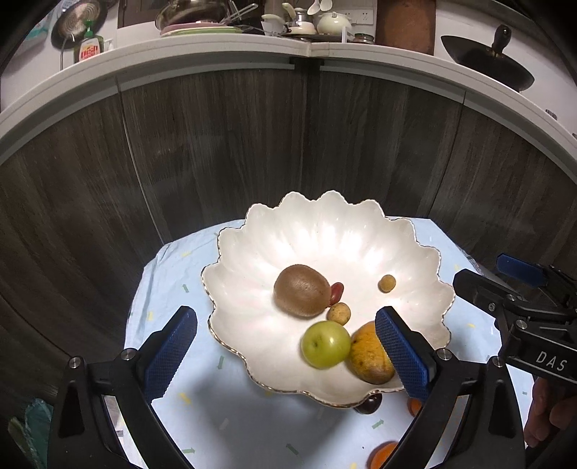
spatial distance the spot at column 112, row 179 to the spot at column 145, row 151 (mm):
74
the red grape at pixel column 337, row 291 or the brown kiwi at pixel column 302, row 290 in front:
brown kiwi
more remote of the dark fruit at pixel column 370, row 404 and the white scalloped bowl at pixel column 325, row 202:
white scalloped bowl
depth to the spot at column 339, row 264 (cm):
31
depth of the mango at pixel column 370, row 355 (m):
0.17
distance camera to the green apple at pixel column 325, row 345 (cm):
18
